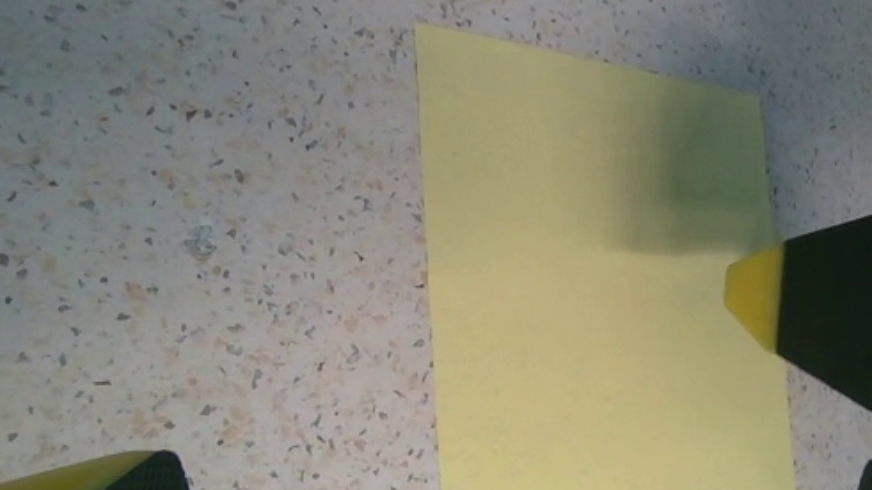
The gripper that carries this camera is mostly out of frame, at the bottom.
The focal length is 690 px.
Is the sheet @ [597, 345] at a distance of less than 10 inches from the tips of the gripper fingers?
yes
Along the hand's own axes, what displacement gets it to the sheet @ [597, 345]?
right by 1.1 inches; down by 3.1 inches; forward by 5.5 inches
